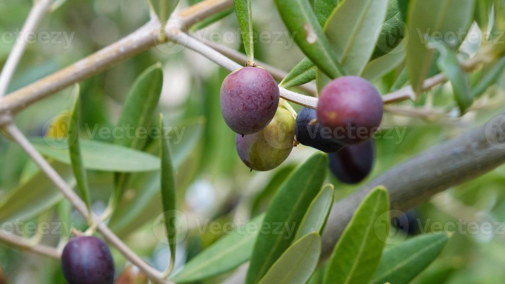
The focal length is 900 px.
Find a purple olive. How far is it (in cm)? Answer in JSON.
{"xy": [248, 100], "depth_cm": 21.1}
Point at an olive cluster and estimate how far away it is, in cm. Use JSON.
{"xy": [309, 125], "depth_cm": 22.2}
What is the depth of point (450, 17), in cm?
21.0
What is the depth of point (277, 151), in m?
0.23
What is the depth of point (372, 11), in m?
0.22
